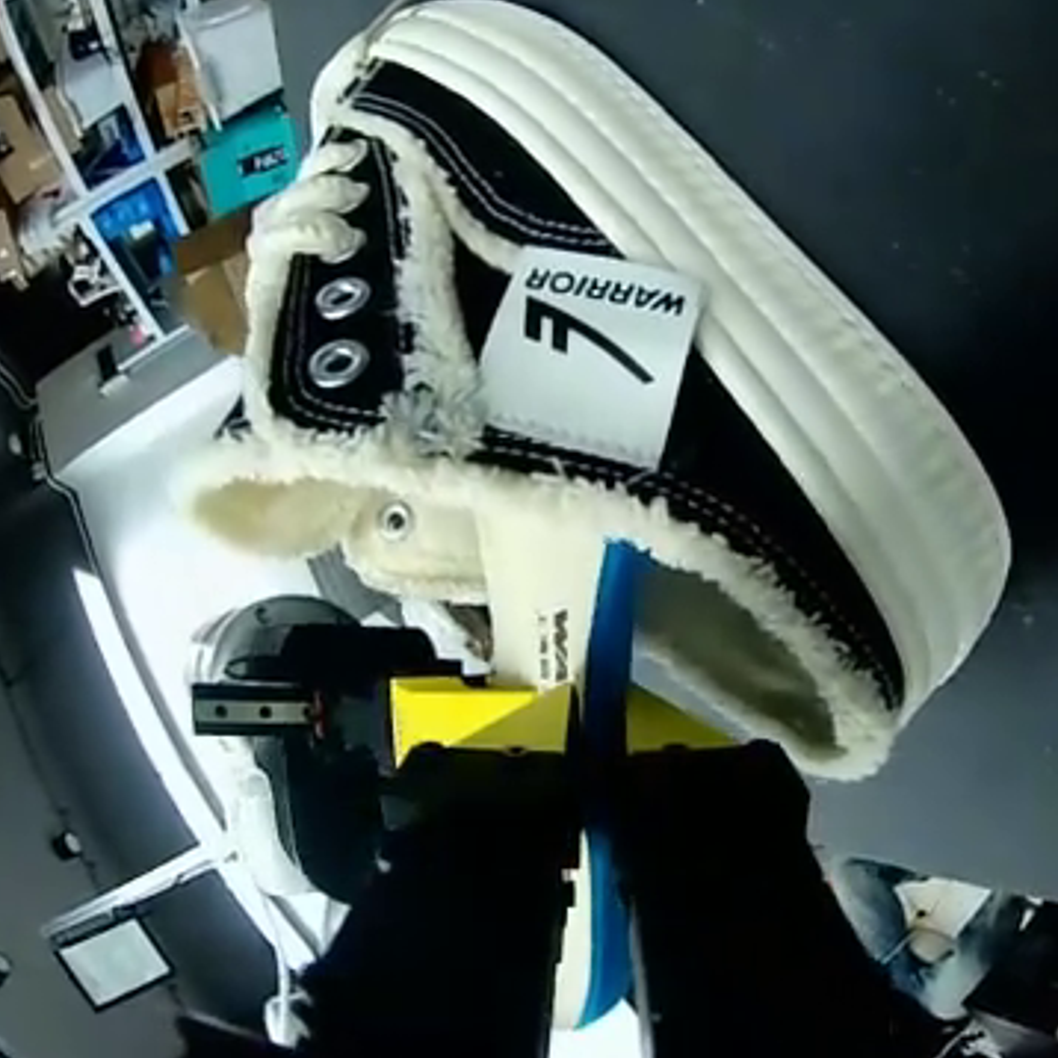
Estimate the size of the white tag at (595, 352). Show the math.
True size ≈ 3.4 cm
Opposite edges: (495, 326), (681, 376)
Apparent size = √((681 - 495)² + (376 - 326)²) = 193 px
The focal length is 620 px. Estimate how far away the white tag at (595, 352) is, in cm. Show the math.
Depth = focal length × true size / apparent size = 620 × 3.4 / 193 = 10.9 cm
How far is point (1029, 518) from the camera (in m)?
0.10
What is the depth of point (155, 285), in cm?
281.7
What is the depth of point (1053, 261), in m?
0.07
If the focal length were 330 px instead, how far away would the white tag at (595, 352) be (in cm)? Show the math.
Depth = focal length × true size / apparent size = 330 × 3.4 / 193 = 5.8 cm
